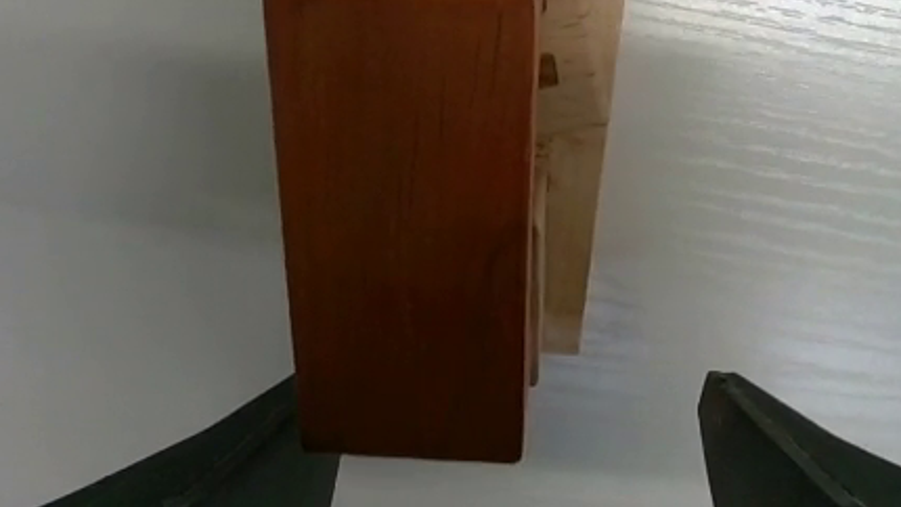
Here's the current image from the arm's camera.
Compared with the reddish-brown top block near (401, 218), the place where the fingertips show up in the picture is lower.
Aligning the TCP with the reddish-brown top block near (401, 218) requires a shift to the left.
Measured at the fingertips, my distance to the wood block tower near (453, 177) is 6 cm.
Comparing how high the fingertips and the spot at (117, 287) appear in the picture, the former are lower.
